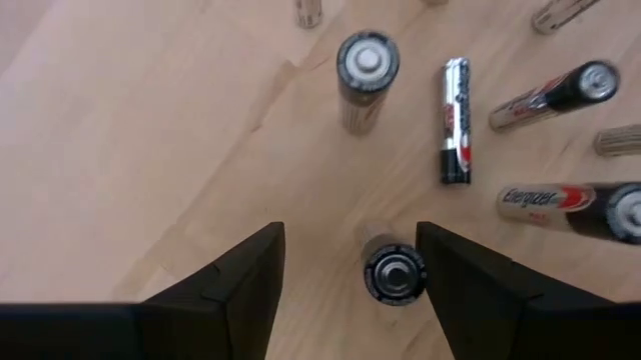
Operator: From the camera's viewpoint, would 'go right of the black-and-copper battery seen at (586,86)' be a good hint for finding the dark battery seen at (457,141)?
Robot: no
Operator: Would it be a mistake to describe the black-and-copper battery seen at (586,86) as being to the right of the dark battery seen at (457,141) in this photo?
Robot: no
